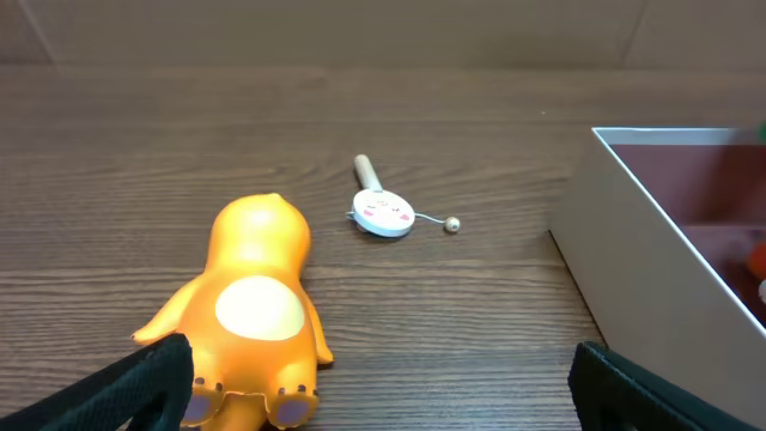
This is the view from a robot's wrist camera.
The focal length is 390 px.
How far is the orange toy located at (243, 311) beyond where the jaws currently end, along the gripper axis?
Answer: about 2.4 inches
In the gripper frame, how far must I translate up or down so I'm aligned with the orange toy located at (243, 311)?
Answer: 1.5 inches down
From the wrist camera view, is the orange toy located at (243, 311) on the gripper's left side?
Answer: yes
